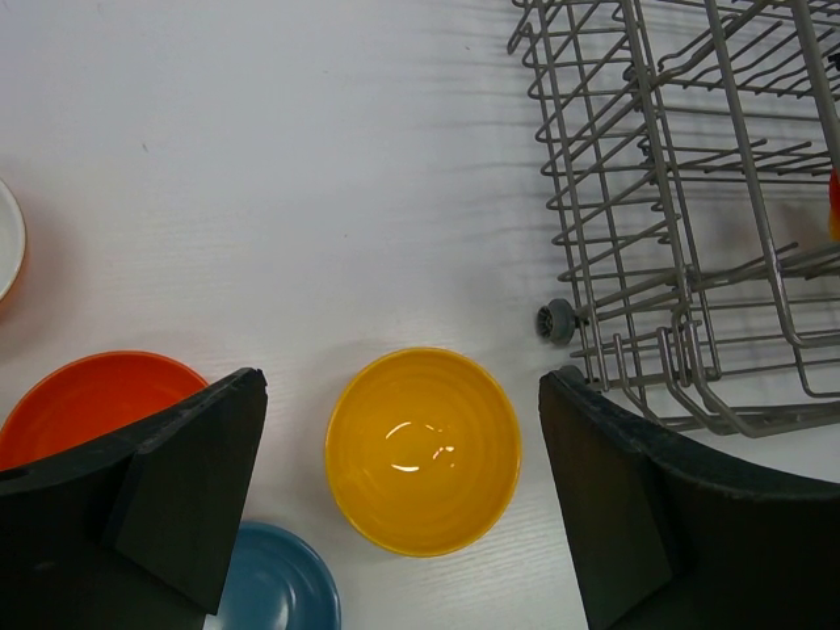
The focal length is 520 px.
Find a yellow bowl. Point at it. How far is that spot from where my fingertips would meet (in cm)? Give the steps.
Where the fingertips would meet: at (403, 378), depth ≈ 14.9 cm
Yellow bowl: at (424, 452), depth ≈ 34.1 cm
Forward = object depth - fingertip depth = 34.1 - 14.9 = 19.2 cm
Right of the fingertips ≈ 0.6 cm
Down from the fingertips ≈ 7.0 cm
Total distance = √(forward² + right² + down²) = √(19.2² + 0.6² + 7.0²) = 20.4 cm
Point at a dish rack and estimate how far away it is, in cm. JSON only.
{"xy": [689, 138], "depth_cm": 47.1}
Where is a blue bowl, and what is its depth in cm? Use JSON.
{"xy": [278, 587], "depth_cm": 31.0}
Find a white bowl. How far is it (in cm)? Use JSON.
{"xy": [13, 230], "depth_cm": 28.5}
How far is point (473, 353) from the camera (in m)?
0.39
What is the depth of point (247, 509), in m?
0.32
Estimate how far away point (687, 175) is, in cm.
46.5
